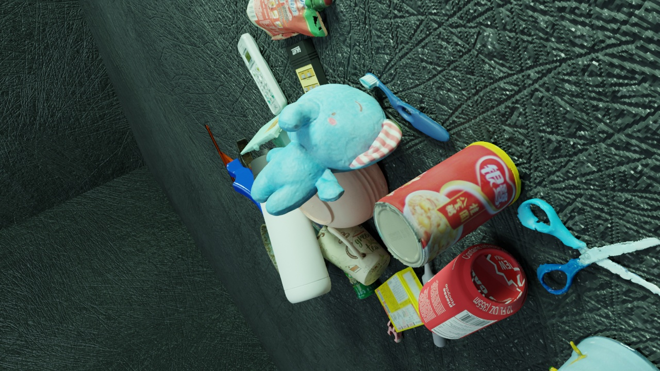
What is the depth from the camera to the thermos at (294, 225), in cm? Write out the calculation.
Opposite edges: (266, 155), (309, 299)
Physical span across the view ~ 23.0 cm
Span in pixels = sqrt((309 - 266)**2 + (299 - 155)**2) = 150 px
Focal length ~ 470 px
Depth = focal length * physical span / span in pixels = 470 * 23.0 / 150 = 72.1 cm
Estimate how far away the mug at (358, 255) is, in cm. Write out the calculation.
Opposite edges: (322, 226), (383, 272)
Physical span across the view ~ 11.4 cm
Span in pixels = sqrt((383 - 322)**2 + (272 - 226)**2) = 76 px
Depth = focal length * physical span / span in pixels = 470 * 11.4 / 76 = 70.5 cm
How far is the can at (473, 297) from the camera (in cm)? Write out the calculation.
Opposite edges: (420, 317), (521, 267)
Physical span across the view ~ 12.2 cm
Span in pixels = sqrt((521 - 420)**2 + (317 - 267)**2) = 113 px
Depth = focal length * physical span / span in pixels = 470 * 12.2 / 113 = 50.7 cm
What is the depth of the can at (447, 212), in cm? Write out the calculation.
Opposite edges: (383, 243), (513, 161)
Physical span across the view ~ 13.6 cm
Span in pixels = sqrt((513 - 383)**2 + (243 - 161)**2) = 154 px
Depth = focal length * physical span / span in pixels = 470 * 13.6 / 154 = 41.5 cm
